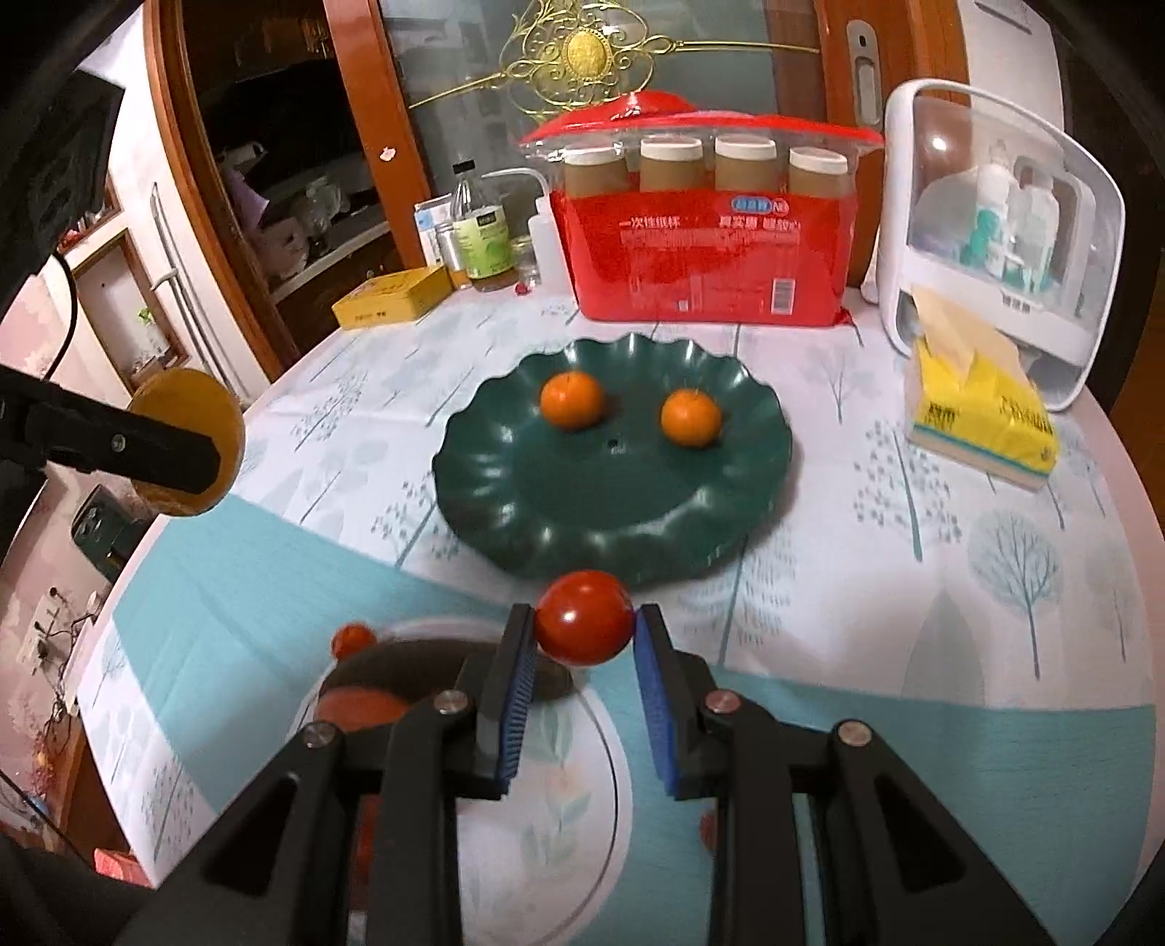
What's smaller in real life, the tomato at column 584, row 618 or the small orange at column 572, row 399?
the tomato
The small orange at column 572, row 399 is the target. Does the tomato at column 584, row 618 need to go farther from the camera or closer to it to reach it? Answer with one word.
farther
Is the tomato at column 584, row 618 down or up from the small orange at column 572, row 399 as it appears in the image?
down
